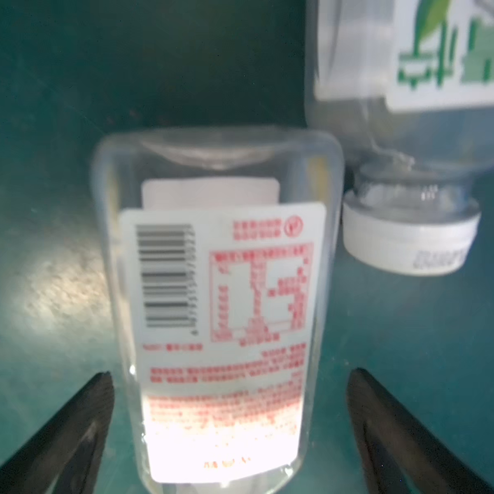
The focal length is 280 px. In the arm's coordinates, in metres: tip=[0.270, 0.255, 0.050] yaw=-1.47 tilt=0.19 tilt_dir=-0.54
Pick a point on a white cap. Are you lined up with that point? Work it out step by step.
White cap: at (404, 248)
Where the gripper would land: (220, 385)
Error right in the image ≈ 0.062 m
Error up in the image ≈ 0.043 m
Image right, in the arm's axes = (cos(yaw), sin(yaw)) = (cos(-1.47), sin(-1.47)) = (0.101, -0.995)
Image up, in the arm's axes = (-sin(yaw), cos(yaw)) = (0.995, 0.101)
Move = error right * image right + error up * image up = 0.062 * (0.101, -0.995) + 0.043 * (0.995, 0.101) = (0.049, -0.057) m
New position = tip + move = (0.270, 0.255) + (0.049, -0.057) = (0.319, 0.198) m
Distance to move = sqrt(0.049^2 + (-0.057)^2) = 0.075 m
Lined up (within 0.02 m)? 0.075 >= 0.02, so no
